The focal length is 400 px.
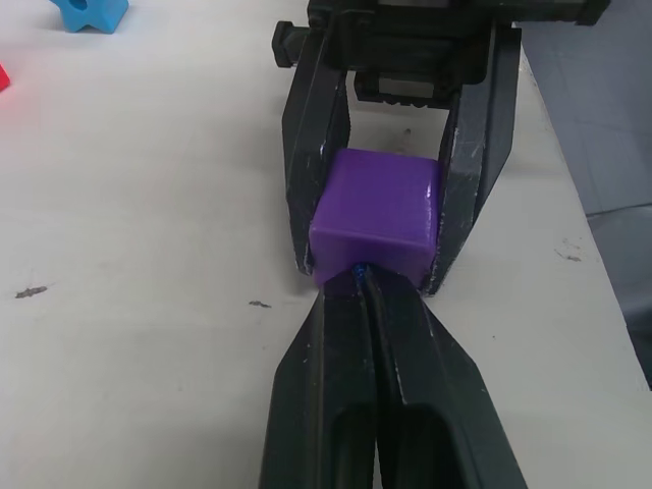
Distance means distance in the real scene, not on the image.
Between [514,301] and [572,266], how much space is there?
2.7 centimetres

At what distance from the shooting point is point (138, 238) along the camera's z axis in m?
0.125

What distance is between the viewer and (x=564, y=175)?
155mm

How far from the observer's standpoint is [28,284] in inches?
4.54

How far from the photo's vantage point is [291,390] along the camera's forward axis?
6.2cm

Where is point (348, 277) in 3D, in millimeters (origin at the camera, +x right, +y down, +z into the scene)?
(5, 8, 91)

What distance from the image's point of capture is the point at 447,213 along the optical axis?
0.313 feet

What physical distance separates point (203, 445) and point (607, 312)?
121 mm

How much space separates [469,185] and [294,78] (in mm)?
56

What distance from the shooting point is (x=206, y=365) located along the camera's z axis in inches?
4.16

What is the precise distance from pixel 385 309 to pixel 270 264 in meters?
0.058

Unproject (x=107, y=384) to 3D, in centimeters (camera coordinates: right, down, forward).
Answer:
(-5.7, 3.6, 10.3)

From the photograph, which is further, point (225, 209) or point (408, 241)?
point (225, 209)

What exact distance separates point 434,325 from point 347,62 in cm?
9.3

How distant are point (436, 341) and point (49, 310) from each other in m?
0.107

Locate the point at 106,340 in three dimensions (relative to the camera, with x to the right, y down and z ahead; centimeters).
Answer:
(-6.0, 2.7, 10.9)

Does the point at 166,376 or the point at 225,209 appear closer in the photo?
the point at 166,376

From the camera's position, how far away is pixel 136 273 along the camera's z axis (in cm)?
11.9

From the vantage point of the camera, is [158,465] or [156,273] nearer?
[158,465]

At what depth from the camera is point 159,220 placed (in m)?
0.129

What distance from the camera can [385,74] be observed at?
0.132 meters
